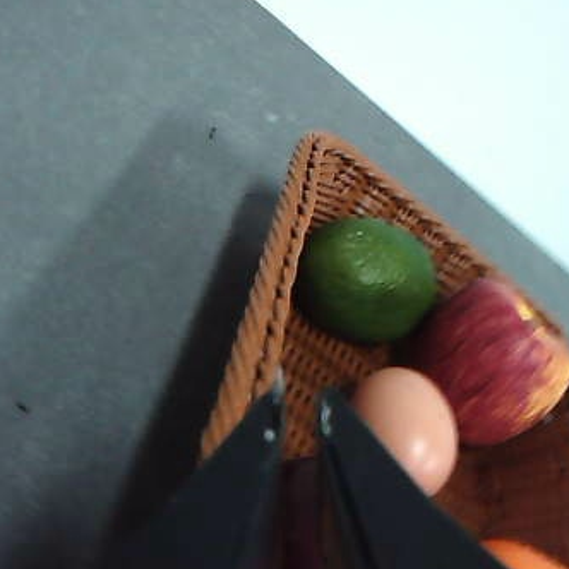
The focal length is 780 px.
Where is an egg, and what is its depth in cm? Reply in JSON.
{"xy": [401, 407], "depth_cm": 31.1}
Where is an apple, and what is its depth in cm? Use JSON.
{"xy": [501, 365], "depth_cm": 35.7}
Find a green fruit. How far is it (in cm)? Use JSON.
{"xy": [367, 287], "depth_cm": 35.2}
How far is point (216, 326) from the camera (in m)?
0.346
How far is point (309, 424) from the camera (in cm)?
32.6
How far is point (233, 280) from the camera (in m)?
0.381
